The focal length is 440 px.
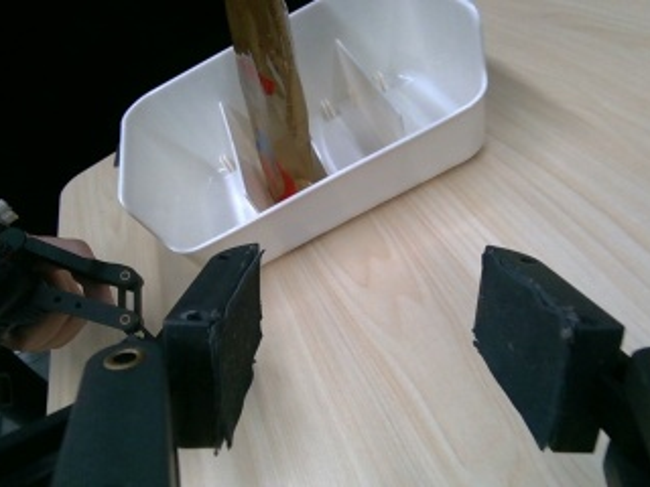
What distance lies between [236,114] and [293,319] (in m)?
0.183

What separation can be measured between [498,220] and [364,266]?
8.6 cm

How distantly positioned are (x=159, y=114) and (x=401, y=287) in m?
0.231

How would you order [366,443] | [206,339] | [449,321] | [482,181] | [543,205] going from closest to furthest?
[206,339] → [366,443] → [449,321] → [543,205] → [482,181]

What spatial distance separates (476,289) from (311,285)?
0.103 meters

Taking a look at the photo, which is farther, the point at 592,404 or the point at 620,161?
the point at 620,161

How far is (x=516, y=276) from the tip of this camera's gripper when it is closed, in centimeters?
3.9

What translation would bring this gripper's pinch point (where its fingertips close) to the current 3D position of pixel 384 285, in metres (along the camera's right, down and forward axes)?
(0.027, 0.019, 0.156)

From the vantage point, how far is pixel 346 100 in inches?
14.99

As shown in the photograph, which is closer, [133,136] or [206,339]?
[206,339]

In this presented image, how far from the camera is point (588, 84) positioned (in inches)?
11.99

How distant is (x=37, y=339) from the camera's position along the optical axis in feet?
0.758

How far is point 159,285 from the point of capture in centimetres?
34.7

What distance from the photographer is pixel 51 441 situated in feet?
0.216

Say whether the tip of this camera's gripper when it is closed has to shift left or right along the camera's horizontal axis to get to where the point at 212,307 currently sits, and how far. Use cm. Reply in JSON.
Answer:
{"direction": "left", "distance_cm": 2.8}

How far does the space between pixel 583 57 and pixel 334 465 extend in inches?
12.87

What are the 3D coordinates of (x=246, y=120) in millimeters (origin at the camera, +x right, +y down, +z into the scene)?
(-65, -102, 366)

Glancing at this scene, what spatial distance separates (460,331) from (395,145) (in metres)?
0.112

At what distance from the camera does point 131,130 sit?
0.326 metres

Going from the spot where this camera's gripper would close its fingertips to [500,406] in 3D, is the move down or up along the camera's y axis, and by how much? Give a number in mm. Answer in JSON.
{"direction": "down", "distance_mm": 70}

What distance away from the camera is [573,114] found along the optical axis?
0.293 m

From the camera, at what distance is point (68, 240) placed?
247mm

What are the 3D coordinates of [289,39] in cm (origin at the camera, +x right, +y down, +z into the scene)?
(-2.0, -11.3, 24.4)

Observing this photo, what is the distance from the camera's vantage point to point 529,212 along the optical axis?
0.261 m

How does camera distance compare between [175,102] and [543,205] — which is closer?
[543,205]

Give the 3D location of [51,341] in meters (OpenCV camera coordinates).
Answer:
(-0.147, 0.053, 0.237)

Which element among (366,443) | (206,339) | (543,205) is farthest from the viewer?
(543,205)
